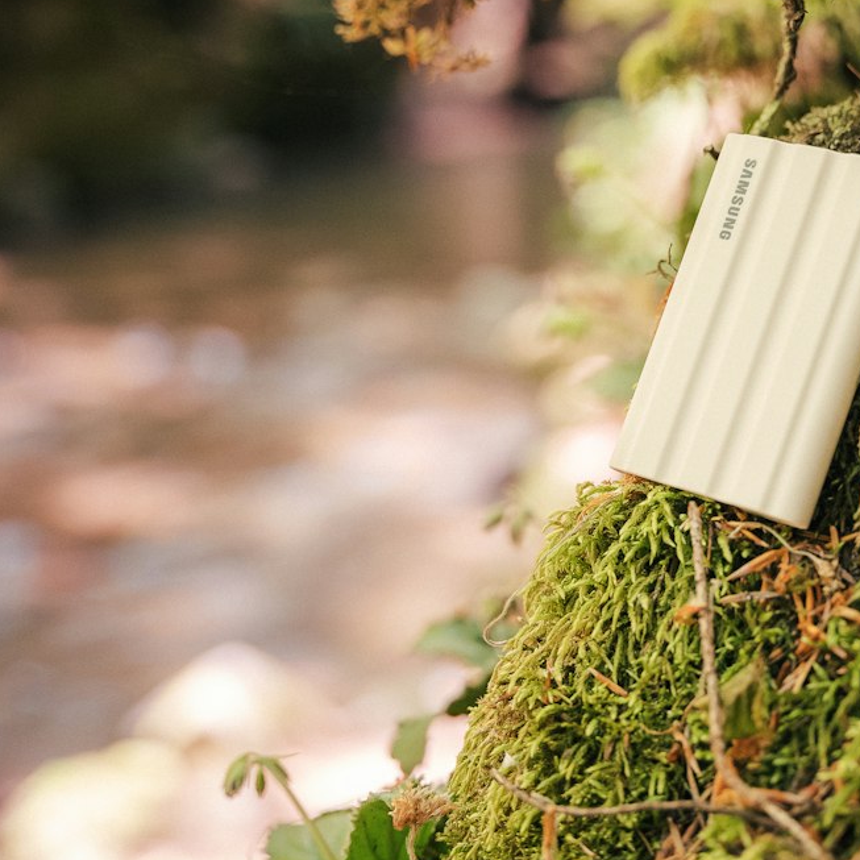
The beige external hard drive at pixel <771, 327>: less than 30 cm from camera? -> no
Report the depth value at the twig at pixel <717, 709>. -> 32.4 cm
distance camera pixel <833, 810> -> 30.0 cm
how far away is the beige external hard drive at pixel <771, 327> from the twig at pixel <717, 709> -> 9.1 cm
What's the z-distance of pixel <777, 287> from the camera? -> 35.7 cm
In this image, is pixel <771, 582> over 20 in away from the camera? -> no
